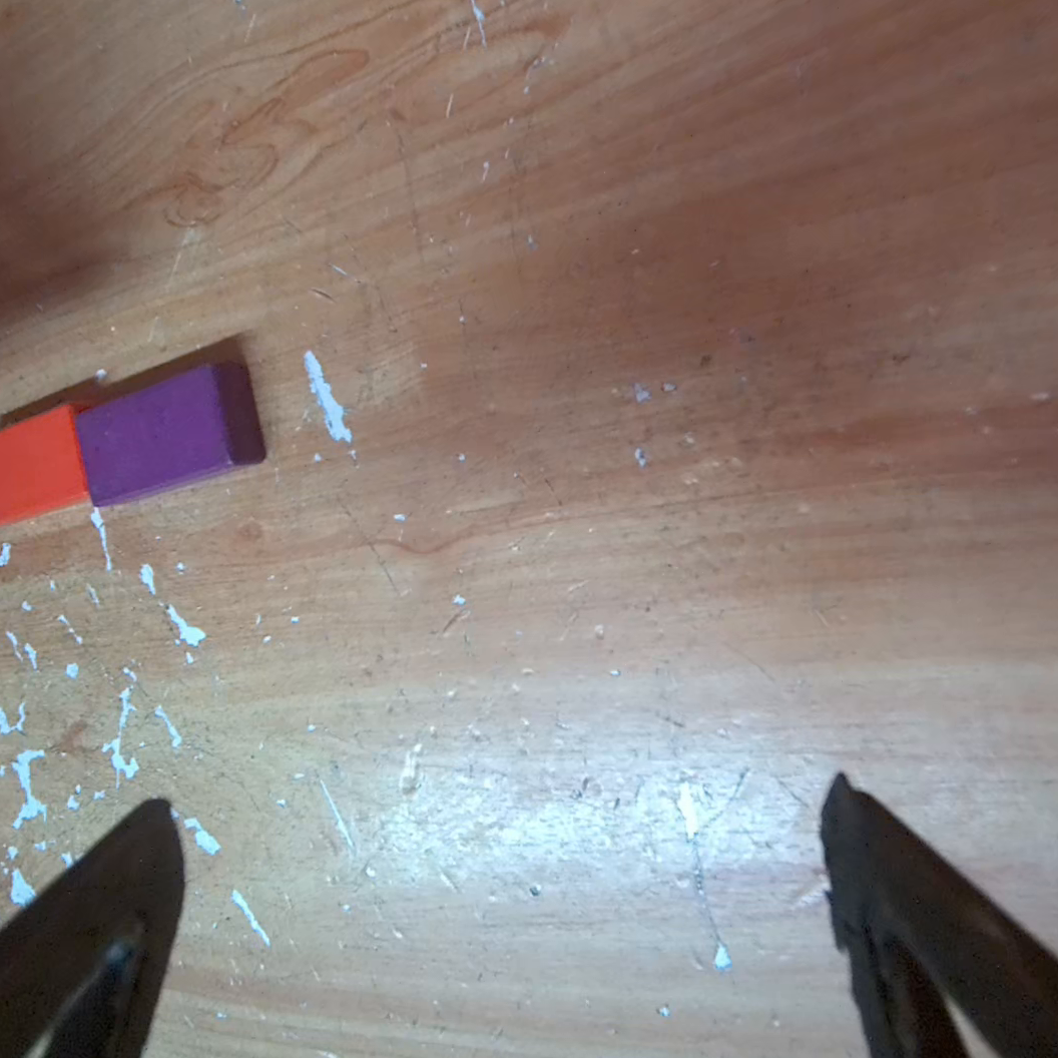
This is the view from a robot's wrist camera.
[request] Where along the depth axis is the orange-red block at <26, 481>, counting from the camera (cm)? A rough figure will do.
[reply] Around 22 centimetres.
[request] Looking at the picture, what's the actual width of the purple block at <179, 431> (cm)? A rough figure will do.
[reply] Approximately 3 centimetres.
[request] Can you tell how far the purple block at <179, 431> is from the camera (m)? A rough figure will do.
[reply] It's about 0.20 metres away.
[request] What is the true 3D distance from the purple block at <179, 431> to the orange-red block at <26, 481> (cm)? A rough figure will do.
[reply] The distance is about 7 centimetres.
